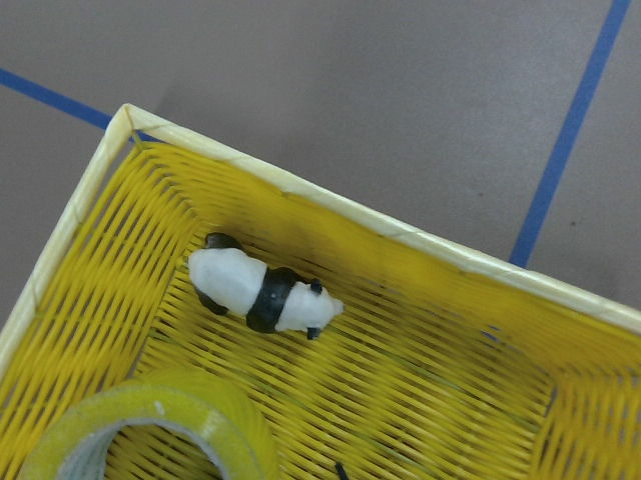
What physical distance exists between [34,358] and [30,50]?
7.85 inches

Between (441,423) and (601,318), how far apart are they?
4.24 inches

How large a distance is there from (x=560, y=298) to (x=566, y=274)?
0.244 feet

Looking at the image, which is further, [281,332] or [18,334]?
[281,332]

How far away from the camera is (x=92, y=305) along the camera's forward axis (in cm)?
24.1

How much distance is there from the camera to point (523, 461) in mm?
251

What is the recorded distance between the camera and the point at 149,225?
0.834ft

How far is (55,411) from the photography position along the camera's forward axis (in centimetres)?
23.9

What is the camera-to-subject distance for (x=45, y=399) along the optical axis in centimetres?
23.6

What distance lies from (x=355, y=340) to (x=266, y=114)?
14.5 cm

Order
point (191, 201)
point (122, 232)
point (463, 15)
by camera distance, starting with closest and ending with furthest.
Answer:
point (122, 232)
point (191, 201)
point (463, 15)

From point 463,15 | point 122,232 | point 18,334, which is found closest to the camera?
point 18,334

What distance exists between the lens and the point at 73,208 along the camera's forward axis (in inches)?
8.70

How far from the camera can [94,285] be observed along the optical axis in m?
0.239

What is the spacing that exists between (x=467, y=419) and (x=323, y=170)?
163 mm

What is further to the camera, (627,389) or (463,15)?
(463,15)

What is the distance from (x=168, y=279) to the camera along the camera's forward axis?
278mm

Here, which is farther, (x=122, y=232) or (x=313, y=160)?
(x=313, y=160)

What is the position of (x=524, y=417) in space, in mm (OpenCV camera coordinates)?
(113, 99, 255)

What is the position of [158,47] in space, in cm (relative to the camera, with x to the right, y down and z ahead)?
(-10.2, -12.1, 29.2)

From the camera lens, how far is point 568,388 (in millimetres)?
249

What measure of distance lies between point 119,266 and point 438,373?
18.5 centimetres

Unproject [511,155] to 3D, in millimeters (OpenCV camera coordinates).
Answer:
(111, -48, 269)
